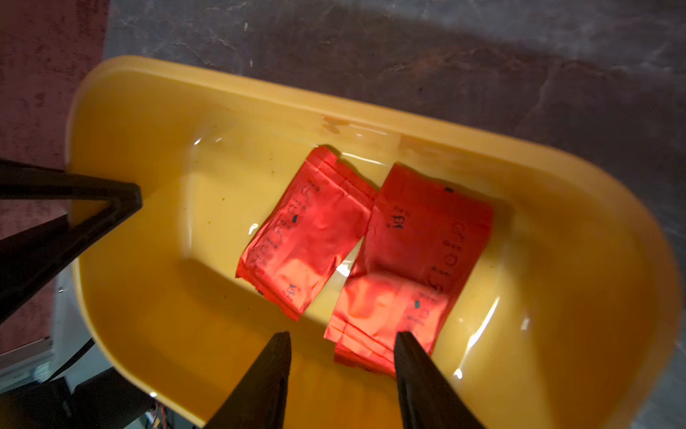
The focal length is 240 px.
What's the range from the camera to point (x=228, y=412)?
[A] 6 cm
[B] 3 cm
[A]
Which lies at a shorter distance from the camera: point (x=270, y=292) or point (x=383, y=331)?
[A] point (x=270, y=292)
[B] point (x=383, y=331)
[B]
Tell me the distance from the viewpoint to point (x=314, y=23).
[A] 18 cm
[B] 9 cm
[A]
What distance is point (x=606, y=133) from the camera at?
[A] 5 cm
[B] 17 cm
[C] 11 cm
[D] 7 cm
[C]
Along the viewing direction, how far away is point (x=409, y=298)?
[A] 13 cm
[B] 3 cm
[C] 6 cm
[A]
